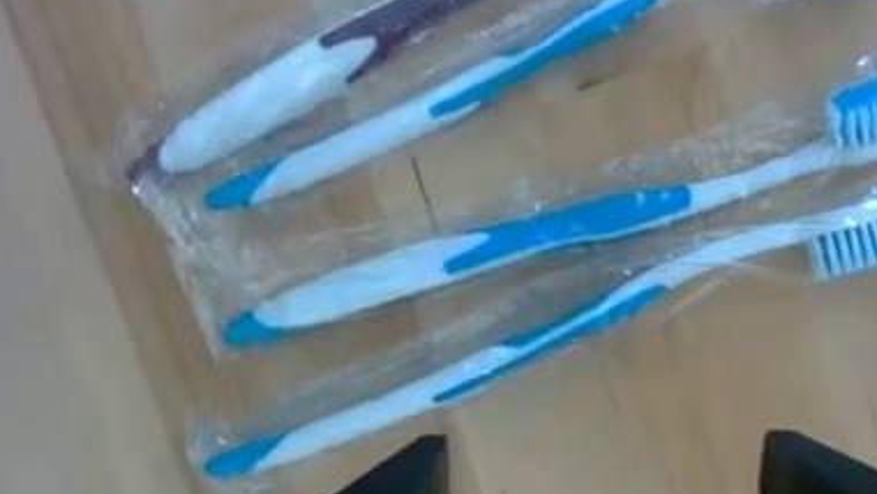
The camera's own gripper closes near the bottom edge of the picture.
I'm aiming for the blue toothbrush seen at x=873, y=234: left or right from here?
Right.
Suppose you drive the end effector forward by 30 millimeters. Would you still come up short of the blue toothbrush seen at x=873, y=234? Return a boolean.
True
